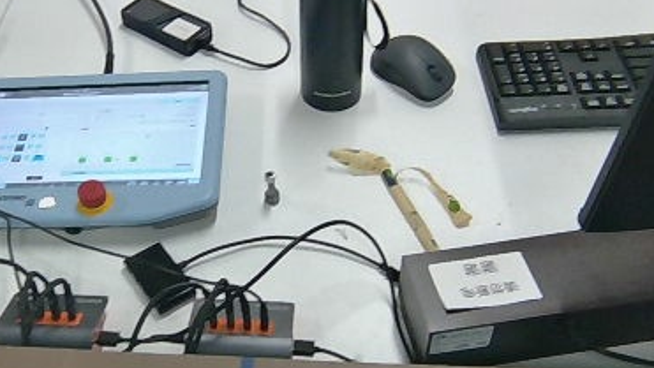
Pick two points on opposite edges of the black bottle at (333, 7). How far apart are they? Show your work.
Actual size ≈ 6.5 cm
Edges: (300, 7), (364, 7)
Size in pixels = 364 − 300 = 64 px
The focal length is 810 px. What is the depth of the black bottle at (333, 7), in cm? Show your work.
Distance = focal length × actual size ÷ size in pixels = 810 × 6.5 ÷ 64 = 82.3 cm
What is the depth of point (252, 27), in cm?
104.8
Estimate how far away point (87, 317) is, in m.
0.735
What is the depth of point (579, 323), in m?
0.656
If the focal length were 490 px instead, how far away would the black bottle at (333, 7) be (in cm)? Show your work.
Distance = focal length × actual size ÷ size in pixels = 490 × 6.5 ÷ 64 = 49.8 cm
